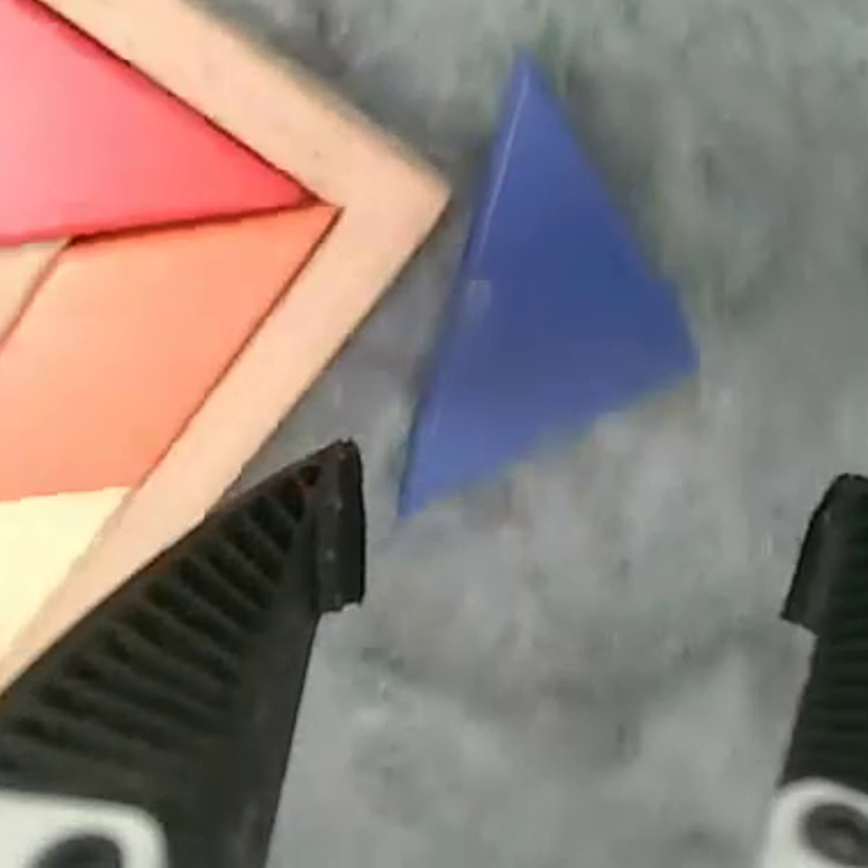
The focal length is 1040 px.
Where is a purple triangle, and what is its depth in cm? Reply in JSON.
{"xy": [540, 306], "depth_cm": 13.7}
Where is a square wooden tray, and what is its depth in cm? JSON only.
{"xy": [382, 194], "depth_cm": 13.2}
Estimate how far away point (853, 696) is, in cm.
8.8
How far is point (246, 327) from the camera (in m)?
0.14
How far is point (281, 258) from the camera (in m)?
0.14
